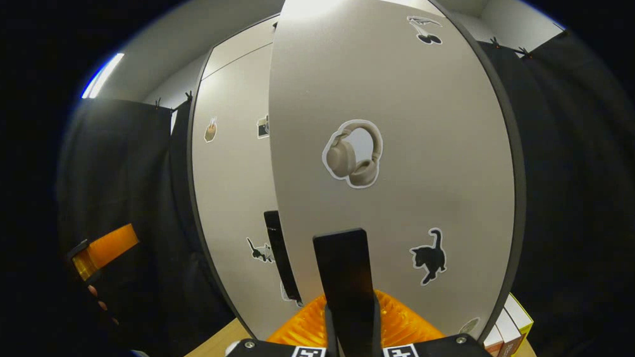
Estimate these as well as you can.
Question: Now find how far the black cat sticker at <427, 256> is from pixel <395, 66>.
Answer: 226 mm

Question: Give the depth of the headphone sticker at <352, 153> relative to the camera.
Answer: 164 mm

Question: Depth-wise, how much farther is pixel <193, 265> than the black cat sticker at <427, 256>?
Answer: 692 mm

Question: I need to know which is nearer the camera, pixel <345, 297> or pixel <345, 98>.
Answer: Pixel <345, 297>

